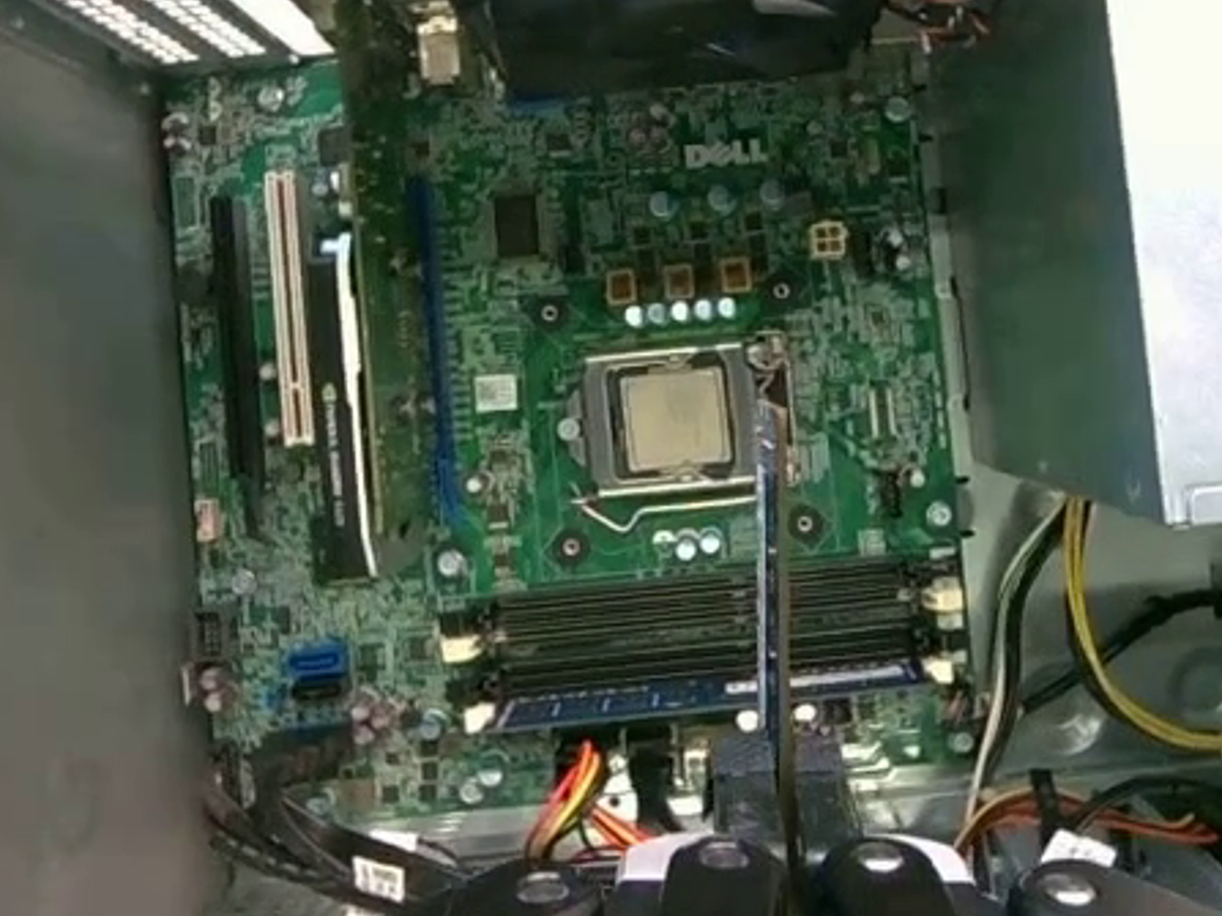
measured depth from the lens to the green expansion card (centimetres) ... 34.6
